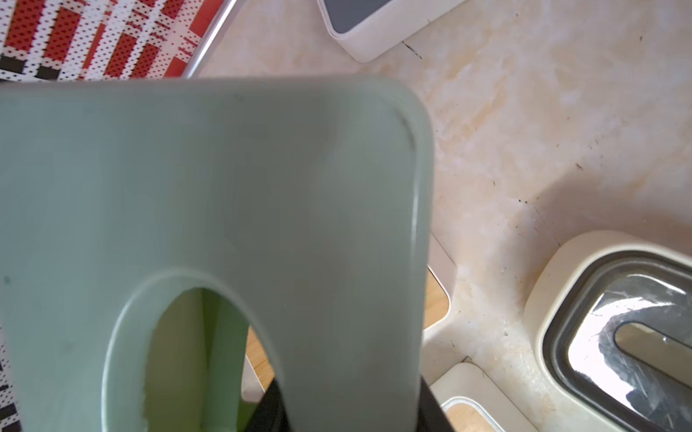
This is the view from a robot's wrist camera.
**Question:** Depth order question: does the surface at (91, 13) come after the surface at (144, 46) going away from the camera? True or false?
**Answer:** False.

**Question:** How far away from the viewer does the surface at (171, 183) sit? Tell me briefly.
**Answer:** Maybe 7.0 cm.

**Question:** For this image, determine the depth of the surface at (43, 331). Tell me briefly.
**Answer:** 8.3 cm from the camera.

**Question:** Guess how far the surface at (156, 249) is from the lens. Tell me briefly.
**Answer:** Roughly 7.3 cm from the viewpoint.

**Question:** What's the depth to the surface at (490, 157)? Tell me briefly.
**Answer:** Around 29.3 cm.

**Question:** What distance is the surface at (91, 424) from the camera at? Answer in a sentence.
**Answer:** The camera is 8.6 cm from the surface at (91, 424).

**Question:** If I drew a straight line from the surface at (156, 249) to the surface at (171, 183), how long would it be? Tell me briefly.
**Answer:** About 1.6 cm.

